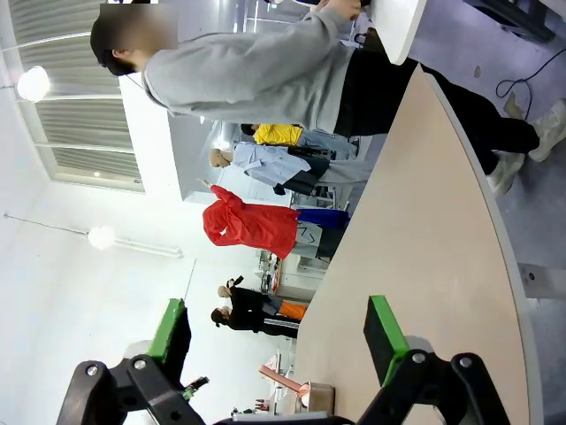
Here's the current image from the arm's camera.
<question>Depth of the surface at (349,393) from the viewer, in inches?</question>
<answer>approx. 20.1 inches</answer>
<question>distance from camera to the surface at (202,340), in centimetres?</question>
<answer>approx. 432.2 centimetres</answer>
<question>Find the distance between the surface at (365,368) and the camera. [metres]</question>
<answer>approx. 0.467 metres</answer>
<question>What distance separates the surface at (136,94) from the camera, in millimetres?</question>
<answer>approx. 3013 millimetres</answer>
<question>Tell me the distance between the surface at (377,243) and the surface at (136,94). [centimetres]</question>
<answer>approx. 331.9 centimetres</answer>
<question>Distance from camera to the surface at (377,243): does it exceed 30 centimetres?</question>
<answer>yes</answer>
